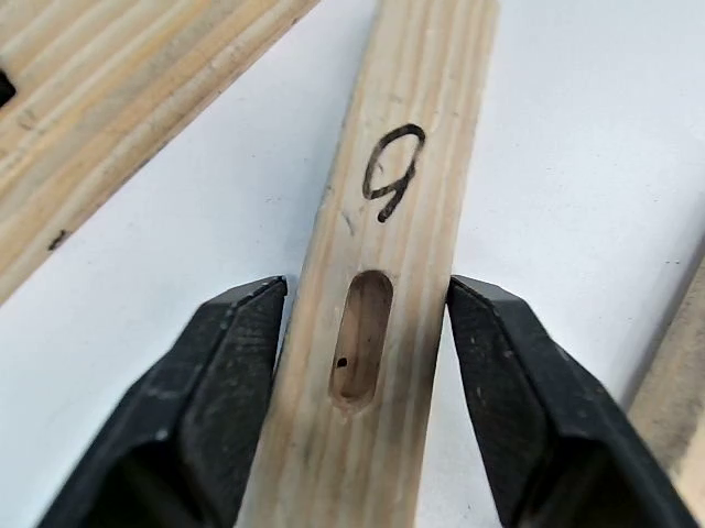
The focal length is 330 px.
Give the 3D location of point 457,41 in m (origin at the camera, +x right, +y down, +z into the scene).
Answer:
(0.032, -0.077, 0.110)

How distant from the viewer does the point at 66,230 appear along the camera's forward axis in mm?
108

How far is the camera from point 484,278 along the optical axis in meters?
0.103

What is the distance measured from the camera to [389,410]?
0.083 metres

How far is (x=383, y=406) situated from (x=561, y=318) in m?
0.061

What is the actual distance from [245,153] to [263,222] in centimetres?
2.7

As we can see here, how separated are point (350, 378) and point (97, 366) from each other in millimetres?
75

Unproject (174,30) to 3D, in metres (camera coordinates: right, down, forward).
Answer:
(-0.060, -0.080, 0.109)

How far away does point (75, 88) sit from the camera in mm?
102

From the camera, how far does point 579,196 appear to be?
0.362 ft

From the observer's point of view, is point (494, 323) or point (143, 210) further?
point (143, 210)

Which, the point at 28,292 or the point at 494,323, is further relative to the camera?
the point at 28,292

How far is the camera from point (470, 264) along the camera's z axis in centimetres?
10.4

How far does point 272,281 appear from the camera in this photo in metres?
0.092

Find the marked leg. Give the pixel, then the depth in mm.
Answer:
(413, 99), 104 mm

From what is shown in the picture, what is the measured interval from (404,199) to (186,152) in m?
0.078

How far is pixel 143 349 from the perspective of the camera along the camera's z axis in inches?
3.89
